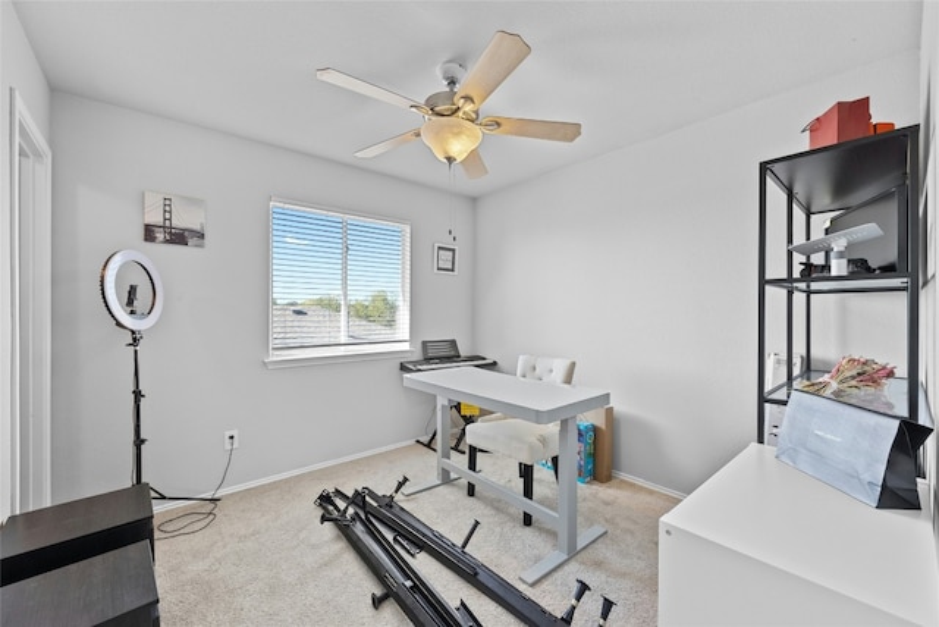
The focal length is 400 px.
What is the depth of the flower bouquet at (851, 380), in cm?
120.6
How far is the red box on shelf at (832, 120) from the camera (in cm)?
136.0
